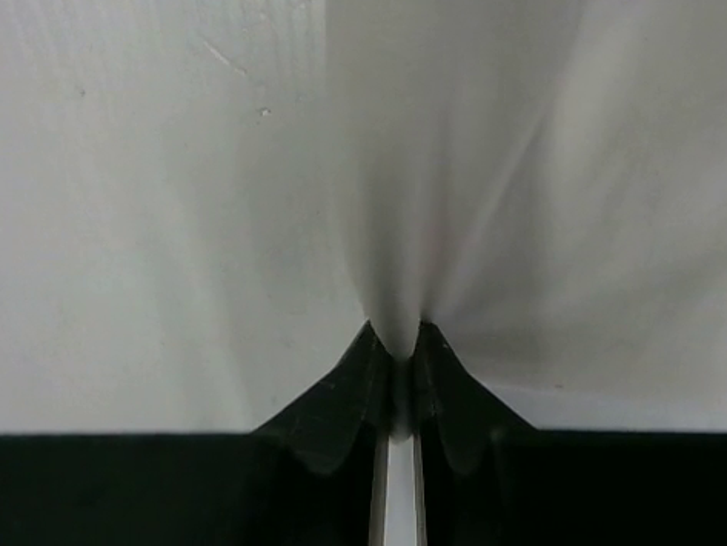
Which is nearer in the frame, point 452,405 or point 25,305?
point 452,405

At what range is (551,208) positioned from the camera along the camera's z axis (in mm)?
132

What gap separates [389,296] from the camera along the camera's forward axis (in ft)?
0.492

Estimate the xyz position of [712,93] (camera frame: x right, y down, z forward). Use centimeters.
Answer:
(7.0, -3.6, 11.5)

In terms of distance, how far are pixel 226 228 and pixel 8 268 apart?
2.50 inches

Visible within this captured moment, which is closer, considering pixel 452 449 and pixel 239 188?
pixel 452 449

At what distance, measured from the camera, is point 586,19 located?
111 millimetres

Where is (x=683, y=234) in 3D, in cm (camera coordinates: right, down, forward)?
(7.2, -0.9, 13.1)

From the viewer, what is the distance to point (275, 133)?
0.441 feet

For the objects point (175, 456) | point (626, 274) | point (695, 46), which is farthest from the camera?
point (626, 274)

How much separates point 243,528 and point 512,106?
104 millimetres

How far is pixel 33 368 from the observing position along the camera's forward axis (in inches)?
7.16

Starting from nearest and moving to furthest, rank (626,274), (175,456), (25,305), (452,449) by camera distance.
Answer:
1. (175,456)
2. (452,449)
3. (626,274)
4. (25,305)

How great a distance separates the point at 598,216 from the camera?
0.131 meters

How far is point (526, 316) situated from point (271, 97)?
0.079 m

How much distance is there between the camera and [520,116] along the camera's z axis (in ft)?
0.401

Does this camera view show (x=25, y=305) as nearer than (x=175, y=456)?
No

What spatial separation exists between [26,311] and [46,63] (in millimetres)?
71

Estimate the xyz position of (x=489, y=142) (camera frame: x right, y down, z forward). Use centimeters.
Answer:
(2.7, -2.8, 12.6)

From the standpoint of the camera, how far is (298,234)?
14.6 centimetres

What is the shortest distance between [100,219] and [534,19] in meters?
0.111

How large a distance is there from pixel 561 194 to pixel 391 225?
3.9cm

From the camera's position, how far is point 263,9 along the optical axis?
121 mm
